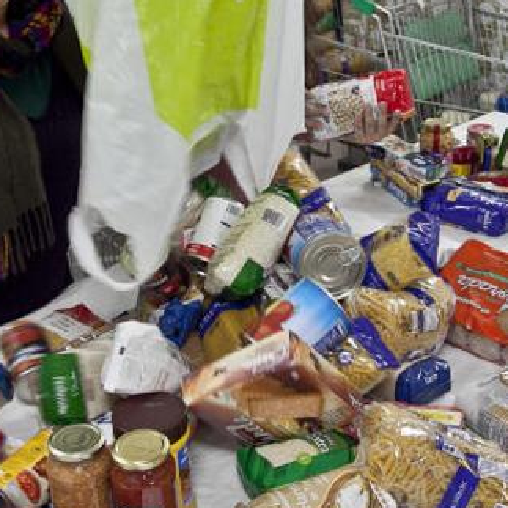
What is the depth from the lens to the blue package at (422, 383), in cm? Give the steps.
Edge pixels: (394, 380), (452, 380)
Actual size across the line of sight ≈ 8.3 cm
Size in the image = 452 - 394 = 58 px
Focal length ≈ 850 px
Distance = focal length · actual size / size in the image = 850 · 8.3 / 58 = 121.6 cm
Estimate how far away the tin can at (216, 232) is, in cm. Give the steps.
Edge pixels: (228, 197), (196, 261)
Actual size across the line of sight ≈ 11.4 cm
Size in the image = √((228 - 196)² + (261 - 197)²) = 72 px
Distance = focal length · actual size / size in the image = 850 · 11.4 / 72 = 134.6 cm
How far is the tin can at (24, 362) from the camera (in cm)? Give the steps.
Edge pixels: (12, 324), (38, 402)
Actual size across the line of sight ≈ 12.5 cm
Size in the image = √((38 - 12)² + (402 - 324)²) = 82 px
Distance = focal length · actual size / size in the image = 850 · 12.5 / 82 = 129.6 cm
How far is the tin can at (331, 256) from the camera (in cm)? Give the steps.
Edge pixels: (290, 235), (366, 271)
Actual size across the line of sight ≈ 13.5 cm
Size in the image = √((366 - 290)² + (271 - 235)²) = 84 px
Distance = focal length · actual size / size in the image = 850 · 13.5 / 84 = 136.6 cm
